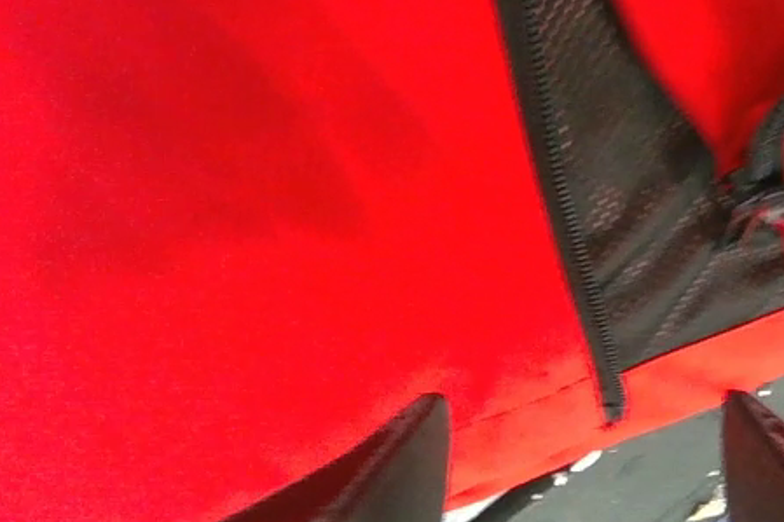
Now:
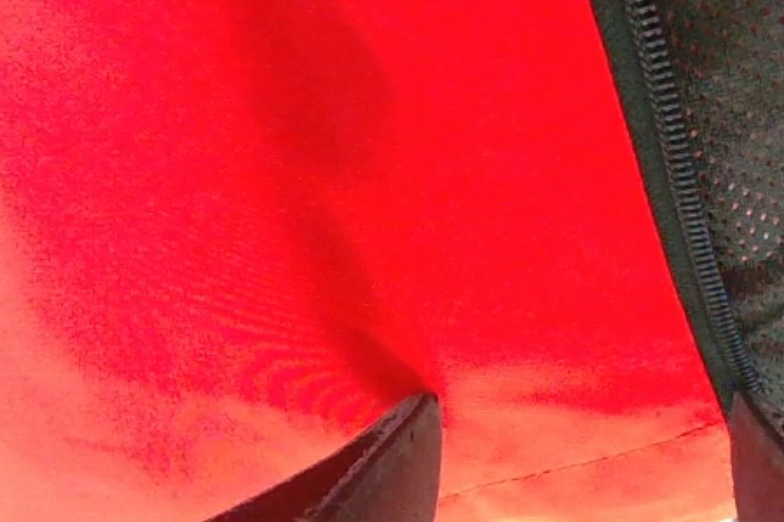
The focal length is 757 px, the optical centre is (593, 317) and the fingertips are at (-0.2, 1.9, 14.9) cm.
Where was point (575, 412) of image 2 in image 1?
[480, 371]
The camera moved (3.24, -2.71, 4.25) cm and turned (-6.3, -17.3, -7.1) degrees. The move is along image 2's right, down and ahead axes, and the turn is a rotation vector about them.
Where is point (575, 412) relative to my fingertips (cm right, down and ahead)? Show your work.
Same point in image 1: (480, 371)
Lens distortion: small
Without the rotation = (480, 371) rotated by (6.3, 17.3, 7.1) degrees = (709, 287)
Disparity in x = 709 - 575 = 134 px
Pixels from centre = 709 - 593 = 116 px
Depth = (focal length * move right - pixels from centre * move ahead) / disparity = (757 * 3.24 - 116 * 4.25) / 134 = (2452.68 - 493) / 134 = 1959.68 / 134 = 14.6 cm
Right of the camera = (x - centre x) * depth / focal length = (575 - 593) * 14.6 / 757 = -0.3 cm
Down from the camera = (y - centre y) * depth / focal length = (412 - 317) * 14.6 / 757 = 1.8 cm
From the fingertips = (right, down, depth) - fingertips = (-0.3, 1.8, 14.6) - (-0.2, 1.9, 14.9) = (-0.1, -0.1, -0.3) cm
Is that point where the fingertips would close? yes
